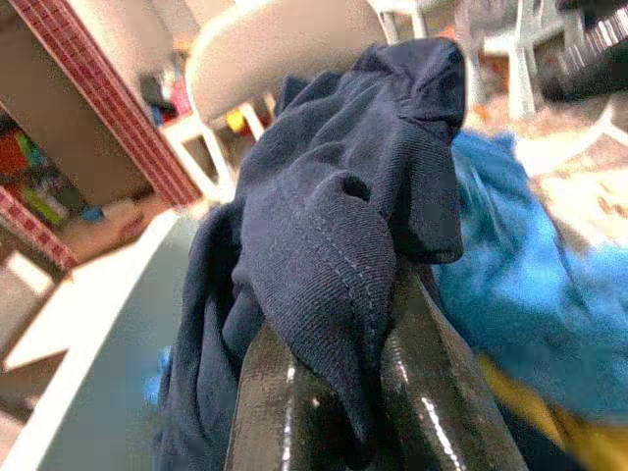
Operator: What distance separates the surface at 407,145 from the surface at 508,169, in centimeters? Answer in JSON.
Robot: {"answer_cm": 19.5}
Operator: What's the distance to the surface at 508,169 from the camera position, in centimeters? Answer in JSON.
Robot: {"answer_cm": 25.6}
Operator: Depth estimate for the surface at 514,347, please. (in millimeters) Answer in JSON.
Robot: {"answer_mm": 195}
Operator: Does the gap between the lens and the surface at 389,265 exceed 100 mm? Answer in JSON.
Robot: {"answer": false}
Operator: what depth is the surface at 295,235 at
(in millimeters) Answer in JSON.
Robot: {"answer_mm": 70}
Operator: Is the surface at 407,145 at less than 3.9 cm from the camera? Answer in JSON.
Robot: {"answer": false}
